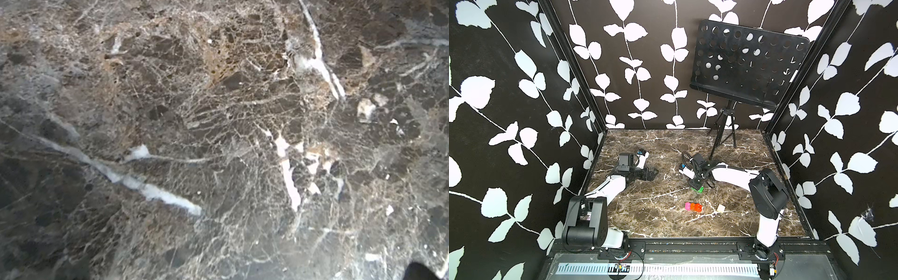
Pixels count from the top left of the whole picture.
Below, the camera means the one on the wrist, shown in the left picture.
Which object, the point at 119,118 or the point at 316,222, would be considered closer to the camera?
the point at 119,118

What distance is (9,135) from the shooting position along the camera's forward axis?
0.548 ft

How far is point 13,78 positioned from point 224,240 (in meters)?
0.128

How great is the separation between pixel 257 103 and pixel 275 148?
2.7 cm

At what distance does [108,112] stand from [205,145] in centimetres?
5.2

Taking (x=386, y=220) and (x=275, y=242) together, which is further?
(x=386, y=220)

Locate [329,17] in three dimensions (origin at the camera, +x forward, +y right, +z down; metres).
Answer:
(0.230, 0.073, -0.080)

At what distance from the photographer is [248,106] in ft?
0.664

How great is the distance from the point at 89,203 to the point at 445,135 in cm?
23.0

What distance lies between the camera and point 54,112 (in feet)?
0.569

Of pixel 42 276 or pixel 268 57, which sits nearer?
pixel 42 276

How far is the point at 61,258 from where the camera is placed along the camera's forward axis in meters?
0.166

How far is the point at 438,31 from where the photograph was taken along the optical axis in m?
0.257

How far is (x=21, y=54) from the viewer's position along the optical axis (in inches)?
6.83

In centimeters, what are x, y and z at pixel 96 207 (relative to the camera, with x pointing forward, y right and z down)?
(17.3, -6.0, 2.8)

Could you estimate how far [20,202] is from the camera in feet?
0.540

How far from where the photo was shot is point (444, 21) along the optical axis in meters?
0.261
